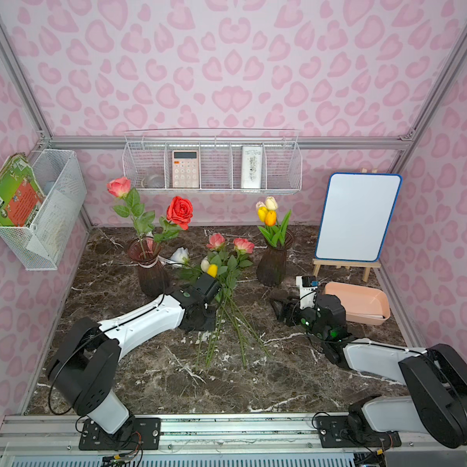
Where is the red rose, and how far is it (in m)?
(179, 210), 0.738 m
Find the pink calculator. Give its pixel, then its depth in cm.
(186, 164), 95.4 cm
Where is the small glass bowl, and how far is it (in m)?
(152, 181), 0.940 m
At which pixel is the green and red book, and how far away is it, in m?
(13, 198), 0.729 m
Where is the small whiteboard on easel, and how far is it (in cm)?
(353, 232), 96.1 cm
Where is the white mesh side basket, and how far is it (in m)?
(41, 246), 0.740 m
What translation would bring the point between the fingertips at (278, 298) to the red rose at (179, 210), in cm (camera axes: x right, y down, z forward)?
-28.7, -24.9, -16.1
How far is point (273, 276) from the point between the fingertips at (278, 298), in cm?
11.2
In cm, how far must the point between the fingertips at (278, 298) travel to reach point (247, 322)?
13.6
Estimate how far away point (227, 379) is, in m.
0.839
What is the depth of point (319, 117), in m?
0.935
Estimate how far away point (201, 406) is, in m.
0.796
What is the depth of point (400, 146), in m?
0.967
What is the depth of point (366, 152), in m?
1.029
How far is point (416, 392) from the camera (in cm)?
45.8
